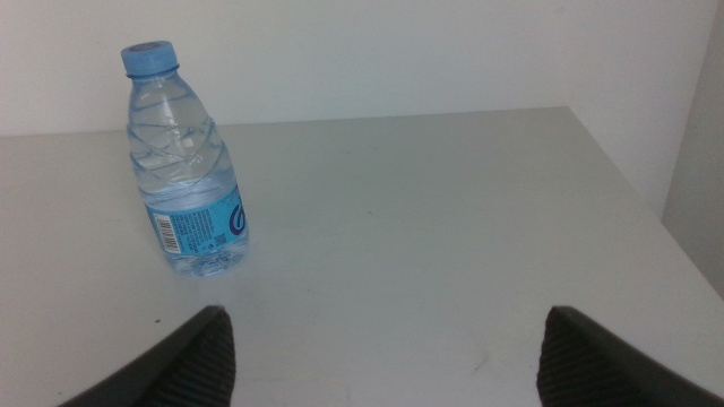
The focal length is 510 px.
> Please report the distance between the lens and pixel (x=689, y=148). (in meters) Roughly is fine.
Close to 0.65 m.
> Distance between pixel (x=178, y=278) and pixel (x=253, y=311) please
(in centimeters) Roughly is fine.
Around 8 cm, point to point.
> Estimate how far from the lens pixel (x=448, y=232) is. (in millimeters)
Its depth is about 415 mm.
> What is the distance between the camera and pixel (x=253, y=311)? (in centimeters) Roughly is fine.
I'd say 35 cm.
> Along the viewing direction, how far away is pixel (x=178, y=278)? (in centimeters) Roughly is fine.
About 39 cm.
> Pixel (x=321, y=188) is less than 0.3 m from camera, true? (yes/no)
No.
